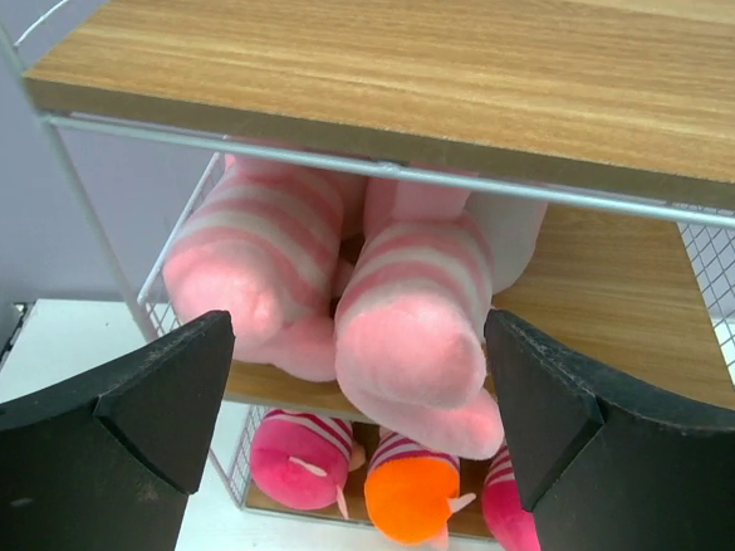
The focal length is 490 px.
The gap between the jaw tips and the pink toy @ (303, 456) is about 9.9 inches.
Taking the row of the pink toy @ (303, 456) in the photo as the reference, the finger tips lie above it.
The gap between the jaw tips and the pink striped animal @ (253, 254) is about 2.3 inches.
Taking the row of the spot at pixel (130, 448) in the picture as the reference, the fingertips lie above it.
